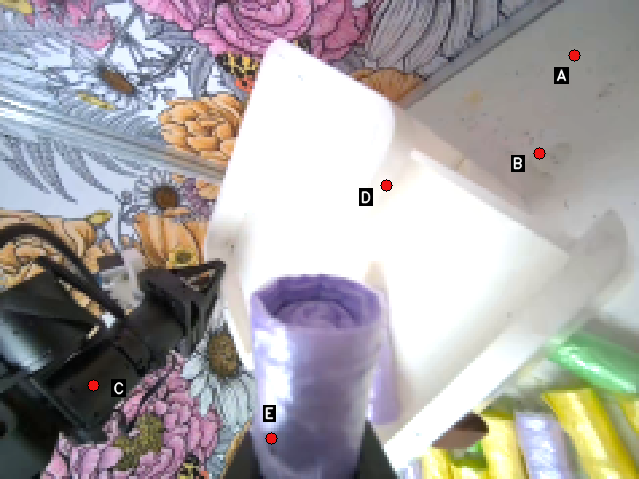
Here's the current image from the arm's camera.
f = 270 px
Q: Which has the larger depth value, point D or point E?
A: point D
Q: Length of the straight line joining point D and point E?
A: 16.4 cm
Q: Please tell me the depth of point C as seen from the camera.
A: 21.2 cm
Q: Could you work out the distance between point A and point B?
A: 10.0 cm
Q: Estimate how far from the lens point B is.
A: 32.5 cm
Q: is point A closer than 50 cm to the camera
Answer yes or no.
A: yes
